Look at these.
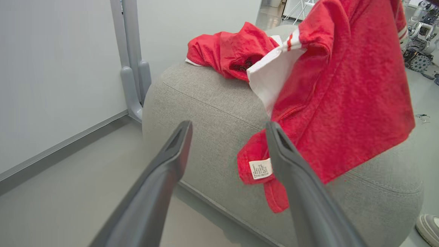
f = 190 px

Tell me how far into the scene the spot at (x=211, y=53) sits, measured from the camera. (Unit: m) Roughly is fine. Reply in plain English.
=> Maybe 0.38 m.
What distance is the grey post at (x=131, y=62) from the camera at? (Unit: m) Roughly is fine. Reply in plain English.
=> Depth: 0.61 m.
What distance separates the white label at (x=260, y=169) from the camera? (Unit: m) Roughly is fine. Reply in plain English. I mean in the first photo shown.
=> About 0.26 m from the camera.
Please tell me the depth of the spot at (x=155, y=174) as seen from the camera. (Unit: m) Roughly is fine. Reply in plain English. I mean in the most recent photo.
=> About 0.07 m.
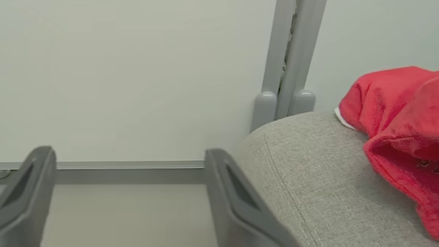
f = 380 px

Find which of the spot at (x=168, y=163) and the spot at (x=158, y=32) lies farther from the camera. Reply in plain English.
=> The spot at (x=168, y=163).
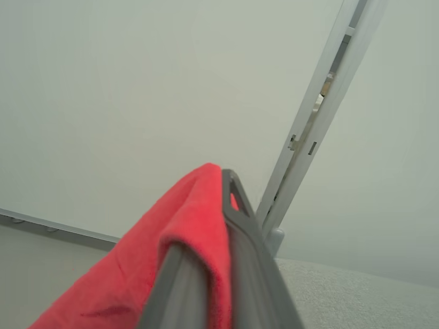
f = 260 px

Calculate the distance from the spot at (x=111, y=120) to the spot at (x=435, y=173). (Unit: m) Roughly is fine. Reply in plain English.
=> They're about 0.83 m apart.
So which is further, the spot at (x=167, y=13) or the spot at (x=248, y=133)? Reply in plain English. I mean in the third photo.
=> The farther one is the spot at (x=248, y=133).
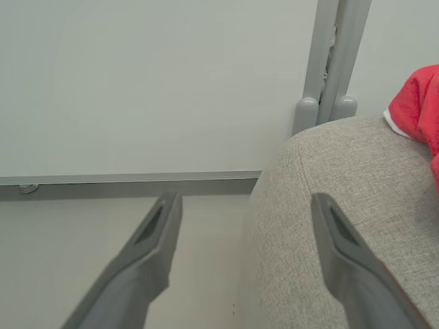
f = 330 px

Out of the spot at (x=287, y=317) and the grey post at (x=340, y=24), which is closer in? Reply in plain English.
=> It's the spot at (x=287, y=317).
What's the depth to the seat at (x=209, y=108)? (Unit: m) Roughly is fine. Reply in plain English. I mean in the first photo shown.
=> 0.33 m.
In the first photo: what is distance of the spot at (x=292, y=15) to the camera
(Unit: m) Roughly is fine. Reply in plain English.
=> Maybe 3.31 m.
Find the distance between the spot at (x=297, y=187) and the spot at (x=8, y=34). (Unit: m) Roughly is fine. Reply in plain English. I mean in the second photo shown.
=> My estimate is 0.53 m.
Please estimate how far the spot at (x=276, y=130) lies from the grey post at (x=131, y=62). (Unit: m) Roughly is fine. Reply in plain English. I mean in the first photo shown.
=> Close to 0.64 m.
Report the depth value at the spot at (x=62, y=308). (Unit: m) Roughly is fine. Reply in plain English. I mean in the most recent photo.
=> That's 0.50 m.
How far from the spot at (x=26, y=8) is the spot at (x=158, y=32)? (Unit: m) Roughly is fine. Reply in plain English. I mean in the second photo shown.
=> Around 0.23 m, point to point.
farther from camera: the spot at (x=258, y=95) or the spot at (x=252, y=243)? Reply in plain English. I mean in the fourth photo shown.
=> The spot at (x=258, y=95) lies farther out.
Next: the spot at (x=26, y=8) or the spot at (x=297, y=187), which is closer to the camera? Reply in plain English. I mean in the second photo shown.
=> That's the spot at (x=297, y=187).
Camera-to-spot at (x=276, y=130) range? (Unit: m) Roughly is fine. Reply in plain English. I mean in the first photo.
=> It's 0.10 m away.
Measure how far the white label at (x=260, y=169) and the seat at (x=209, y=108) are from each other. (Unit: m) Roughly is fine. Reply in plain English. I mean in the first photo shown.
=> The distance is about 0.14 m.
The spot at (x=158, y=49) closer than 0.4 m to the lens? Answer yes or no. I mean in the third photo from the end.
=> No
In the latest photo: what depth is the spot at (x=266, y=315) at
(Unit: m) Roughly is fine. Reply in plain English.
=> Approximately 0.22 m.
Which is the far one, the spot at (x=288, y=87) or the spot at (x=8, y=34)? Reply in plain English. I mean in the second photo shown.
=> It would be the spot at (x=288, y=87).
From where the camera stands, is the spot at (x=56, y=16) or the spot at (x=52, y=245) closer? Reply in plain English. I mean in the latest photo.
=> The spot at (x=56, y=16) is in front.
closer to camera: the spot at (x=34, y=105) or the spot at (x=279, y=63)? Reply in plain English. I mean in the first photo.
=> It looks like the spot at (x=279, y=63) is nearer.
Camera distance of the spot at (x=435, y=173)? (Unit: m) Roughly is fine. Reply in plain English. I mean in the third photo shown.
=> Maybe 0.68 m.
